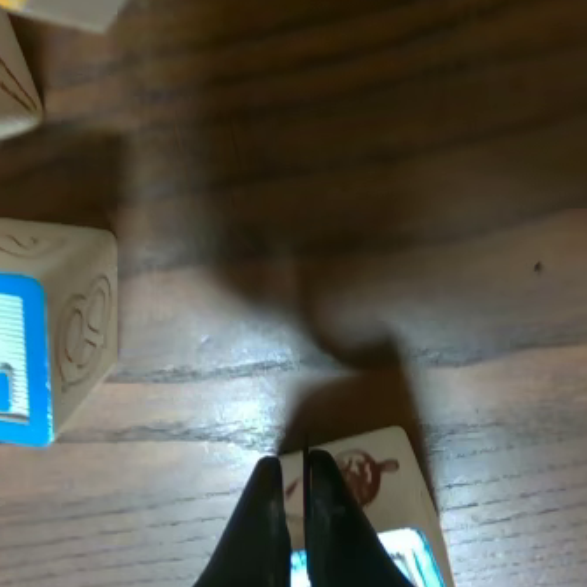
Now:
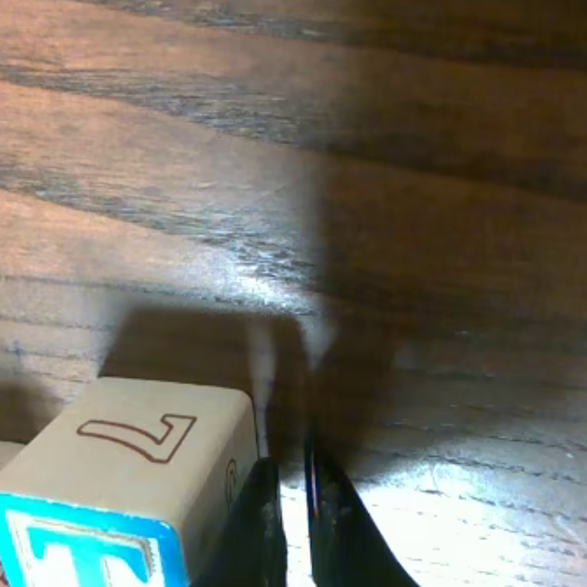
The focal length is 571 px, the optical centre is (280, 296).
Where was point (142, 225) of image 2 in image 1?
out of view
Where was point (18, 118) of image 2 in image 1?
out of view
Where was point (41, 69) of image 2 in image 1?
out of view
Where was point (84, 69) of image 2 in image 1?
out of view
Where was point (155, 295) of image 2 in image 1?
out of view
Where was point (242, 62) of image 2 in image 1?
out of view
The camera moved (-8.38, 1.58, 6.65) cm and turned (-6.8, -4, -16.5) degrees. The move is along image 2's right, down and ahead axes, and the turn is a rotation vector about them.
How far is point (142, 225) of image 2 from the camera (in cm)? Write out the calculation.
Same point in image 1: out of view, so can't triangulate
Depth ≈ 8.9 cm
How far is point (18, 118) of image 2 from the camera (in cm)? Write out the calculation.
Same point in image 1: out of view, so can't triangulate
Depth ≈ 8.8 cm
